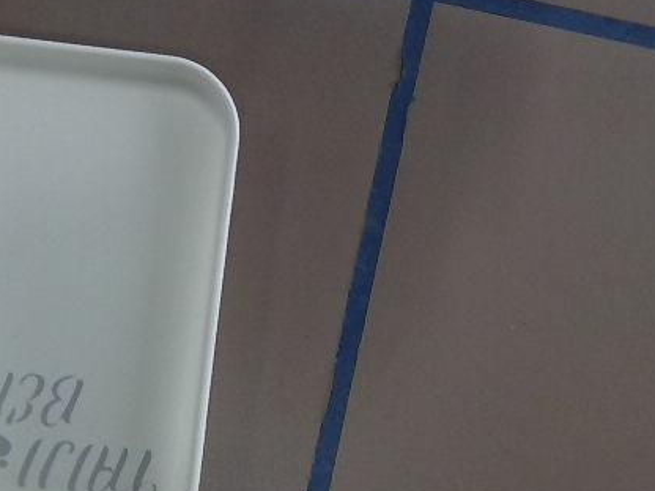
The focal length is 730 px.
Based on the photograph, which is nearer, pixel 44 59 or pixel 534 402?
pixel 44 59

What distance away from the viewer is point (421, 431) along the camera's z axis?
350 millimetres

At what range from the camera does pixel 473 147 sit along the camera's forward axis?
34.5 cm

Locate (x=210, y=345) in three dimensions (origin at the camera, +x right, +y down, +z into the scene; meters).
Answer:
(-0.054, 0.046, 0.334)

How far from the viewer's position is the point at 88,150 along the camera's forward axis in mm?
324

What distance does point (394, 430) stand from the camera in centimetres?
34.8

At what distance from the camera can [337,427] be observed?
1.134 feet

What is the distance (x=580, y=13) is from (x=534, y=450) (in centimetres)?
20.7

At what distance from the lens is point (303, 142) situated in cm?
33.6

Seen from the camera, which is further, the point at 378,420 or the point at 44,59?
the point at 378,420

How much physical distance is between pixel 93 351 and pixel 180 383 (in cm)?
4.2

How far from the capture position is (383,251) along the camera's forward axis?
343 mm

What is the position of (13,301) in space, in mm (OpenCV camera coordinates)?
(-144, 26, 325)

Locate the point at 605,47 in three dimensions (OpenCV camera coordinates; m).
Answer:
(0.130, -0.093, 0.349)

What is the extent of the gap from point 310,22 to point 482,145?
98 mm

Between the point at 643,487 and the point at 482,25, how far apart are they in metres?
0.233

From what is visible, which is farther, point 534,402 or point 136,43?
point 534,402

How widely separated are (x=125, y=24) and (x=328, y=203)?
12.4 cm

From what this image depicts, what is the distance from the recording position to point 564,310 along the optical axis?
1.160 feet

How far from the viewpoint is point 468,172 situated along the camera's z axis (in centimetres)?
34.5

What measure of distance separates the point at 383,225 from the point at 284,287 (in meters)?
0.054
